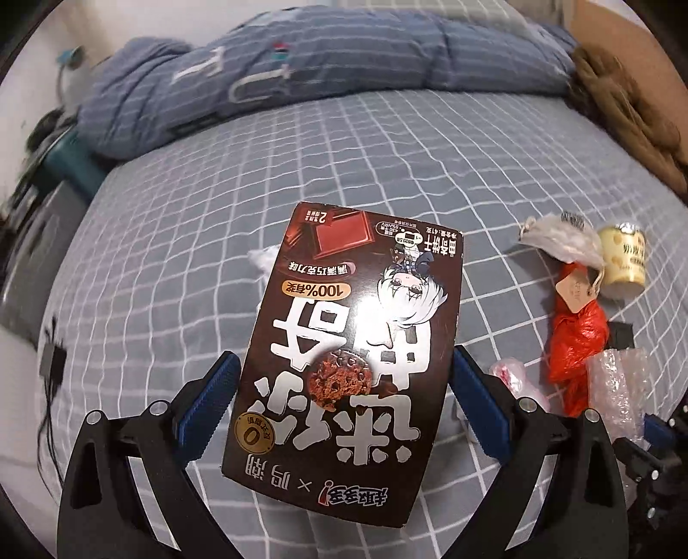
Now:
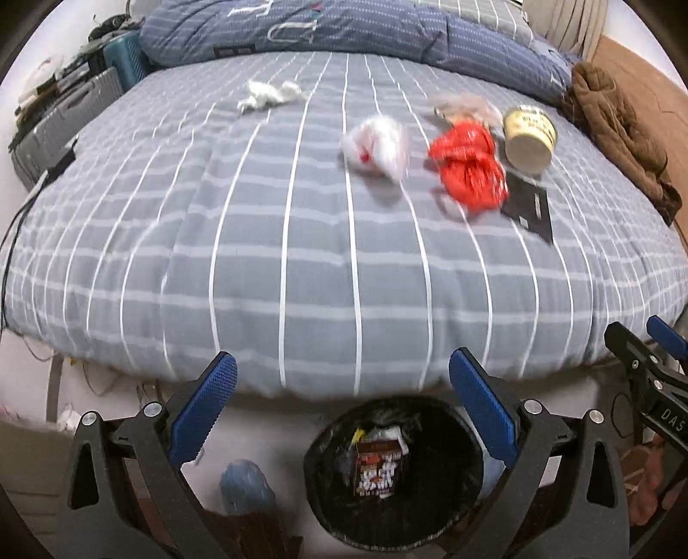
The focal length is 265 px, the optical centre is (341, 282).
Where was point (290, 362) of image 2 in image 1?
out of view
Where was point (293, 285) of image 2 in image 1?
out of view
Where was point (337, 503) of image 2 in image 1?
out of view
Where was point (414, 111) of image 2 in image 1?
[497, 242]
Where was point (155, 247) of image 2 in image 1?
out of view
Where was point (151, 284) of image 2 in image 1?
out of view
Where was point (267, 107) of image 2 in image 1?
hidden
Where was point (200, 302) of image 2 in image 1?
out of view
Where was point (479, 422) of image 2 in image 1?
on the gripper
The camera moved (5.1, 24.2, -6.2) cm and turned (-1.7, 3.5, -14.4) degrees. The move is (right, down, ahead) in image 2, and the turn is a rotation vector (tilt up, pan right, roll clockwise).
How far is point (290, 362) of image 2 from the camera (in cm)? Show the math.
Same point in image 1: out of view, so can't triangulate
Depth by eye ≈ 16.3 cm
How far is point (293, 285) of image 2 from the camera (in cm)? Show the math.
Same point in image 1: out of view, so can't triangulate
Depth by eye ≈ 16.5 cm
